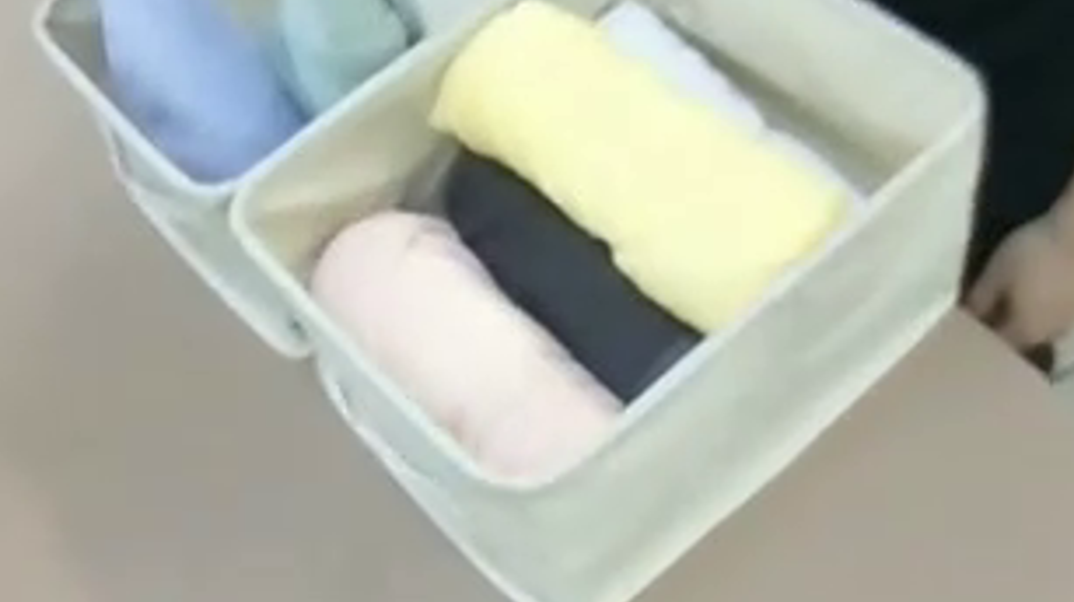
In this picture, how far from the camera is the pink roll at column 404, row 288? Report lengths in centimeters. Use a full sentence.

The pink roll at column 404, row 288 sits 59.1cm from the camera.

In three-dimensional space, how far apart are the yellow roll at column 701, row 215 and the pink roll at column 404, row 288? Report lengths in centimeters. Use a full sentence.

A straight line from the yellow roll at column 701, row 215 to the pink roll at column 404, row 288 would be 15.1cm long.

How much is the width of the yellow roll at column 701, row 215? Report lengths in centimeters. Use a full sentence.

A grasp on the yellow roll at column 701, row 215 requires a jaw opening of about 7.5cm.

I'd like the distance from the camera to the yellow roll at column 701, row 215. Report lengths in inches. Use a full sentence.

The yellow roll at column 701, row 215 sits 20.3in from the camera.

